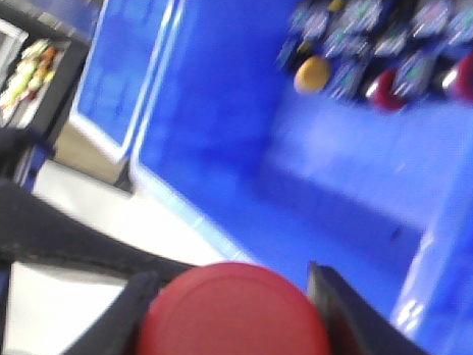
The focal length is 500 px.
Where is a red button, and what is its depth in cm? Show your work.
Position in the image: (232, 350)
Edge pixels: (138, 344), (328, 344)
Span in the image = 328 - 138 = 190 px
Real span: about 3.6 cm
Distance from the camera = focal length * real span / span in the image = 500 * 3.6 / 190 = 9.5 cm
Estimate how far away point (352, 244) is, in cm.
47.4
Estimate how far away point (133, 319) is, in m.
0.09
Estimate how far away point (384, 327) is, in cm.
8.6
